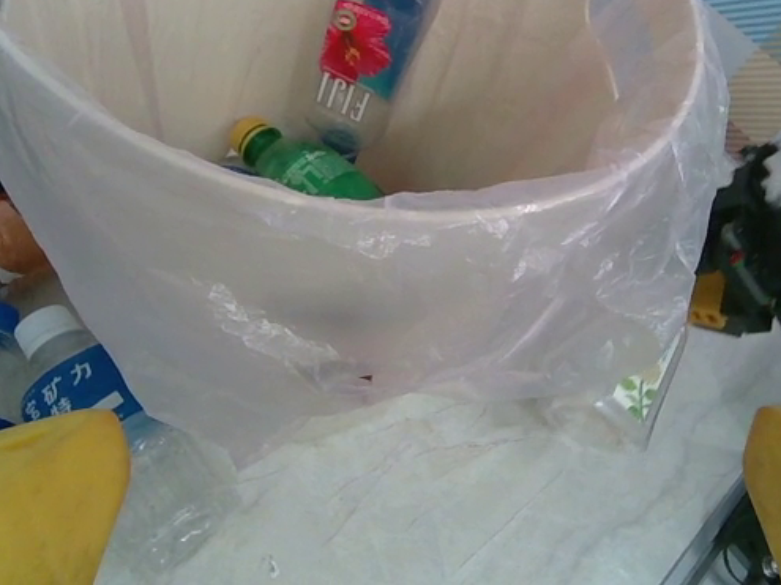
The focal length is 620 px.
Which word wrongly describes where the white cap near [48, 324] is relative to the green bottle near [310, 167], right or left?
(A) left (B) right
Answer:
B
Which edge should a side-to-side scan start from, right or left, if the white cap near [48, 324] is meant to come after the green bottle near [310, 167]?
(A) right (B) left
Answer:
A
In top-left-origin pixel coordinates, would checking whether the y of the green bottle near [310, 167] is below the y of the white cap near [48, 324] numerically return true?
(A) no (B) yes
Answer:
B
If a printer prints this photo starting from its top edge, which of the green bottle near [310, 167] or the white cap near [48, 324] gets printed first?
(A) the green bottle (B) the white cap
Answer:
A
